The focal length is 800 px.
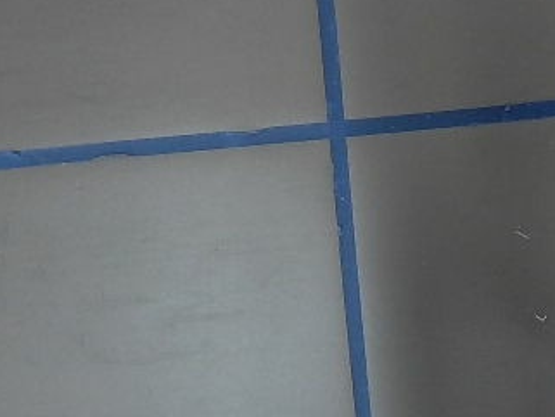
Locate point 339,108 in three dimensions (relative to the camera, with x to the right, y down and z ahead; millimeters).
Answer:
(37, -58, 471)

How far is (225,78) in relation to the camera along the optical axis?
478 mm

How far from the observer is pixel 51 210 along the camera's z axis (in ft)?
1.630

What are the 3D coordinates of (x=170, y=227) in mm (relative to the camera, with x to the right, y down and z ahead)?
(-64, 12, 489)

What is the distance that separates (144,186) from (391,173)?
14.7 centimetres

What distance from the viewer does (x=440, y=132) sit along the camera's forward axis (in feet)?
1.527

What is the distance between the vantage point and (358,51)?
467 mm

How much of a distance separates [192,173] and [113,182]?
0.048 m

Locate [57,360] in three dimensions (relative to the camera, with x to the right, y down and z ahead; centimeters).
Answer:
(-13.5, 9.4, 50.4)

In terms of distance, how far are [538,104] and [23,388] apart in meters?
0.357

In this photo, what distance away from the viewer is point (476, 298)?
0.470 metres

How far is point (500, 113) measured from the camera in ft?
1.509

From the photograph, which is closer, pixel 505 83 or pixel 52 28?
pixel 505 83

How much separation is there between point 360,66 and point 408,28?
1.38 inches

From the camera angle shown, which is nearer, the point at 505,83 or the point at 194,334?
the point at 505,83

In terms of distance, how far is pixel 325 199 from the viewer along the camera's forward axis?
0.476 m

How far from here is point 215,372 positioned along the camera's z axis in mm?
493

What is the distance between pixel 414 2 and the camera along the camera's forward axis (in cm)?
46.2

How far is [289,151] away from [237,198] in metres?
0.042

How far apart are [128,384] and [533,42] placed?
0.318 metres
